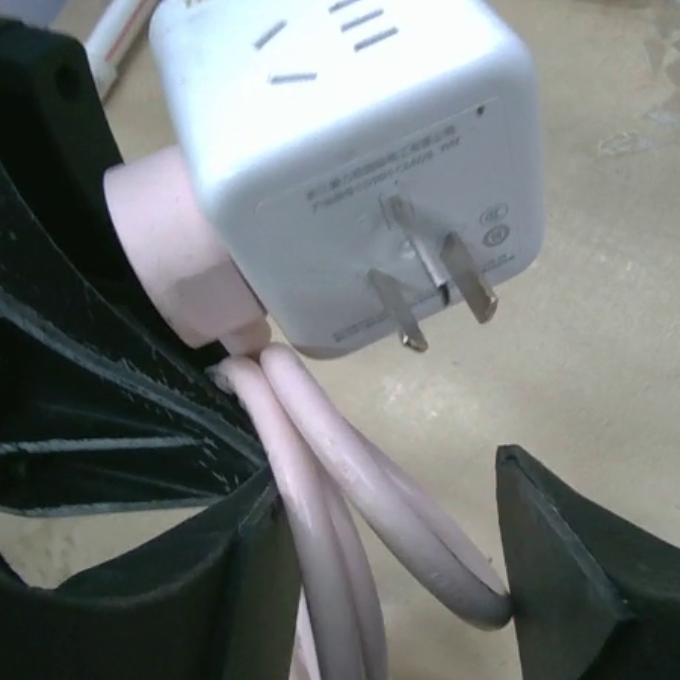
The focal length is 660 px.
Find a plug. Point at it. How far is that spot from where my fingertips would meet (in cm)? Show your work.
Where the fingertips would meet: pixel (405, 456), depth ≈ 14.8 cm
Plug: pixel (351, 73), depth ≈ 9.8 cm
Forward = object depth − fingertip depth = 9.8 − 14.8 = -5.0 cm
Right of the fingertips ≈ -0.7 cm
Down from the fingertips ≈ -6.6 cm
Straight-line distance = √(forward² + right² + down²) = √((-5.0)² + (-0.7)² + (-6.6)²) = 8.3 cm
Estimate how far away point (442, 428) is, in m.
0.316
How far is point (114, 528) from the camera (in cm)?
37.5
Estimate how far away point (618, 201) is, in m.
0.316
